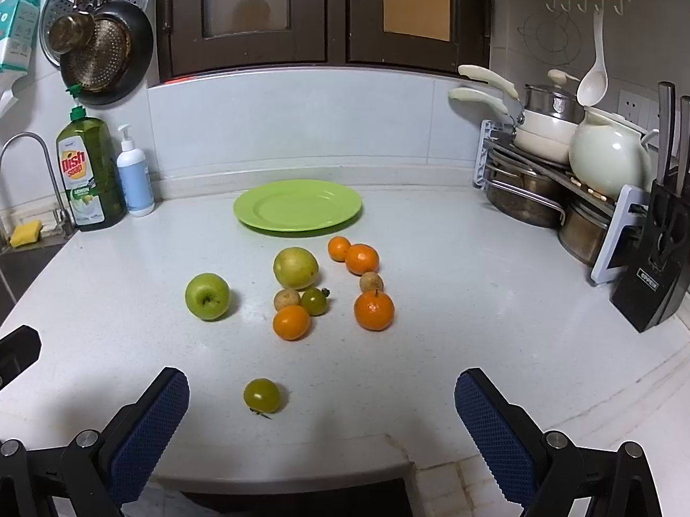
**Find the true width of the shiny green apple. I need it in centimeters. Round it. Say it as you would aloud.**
five centimetres

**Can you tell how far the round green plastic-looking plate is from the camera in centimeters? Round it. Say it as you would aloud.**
fifty-eight centimetres

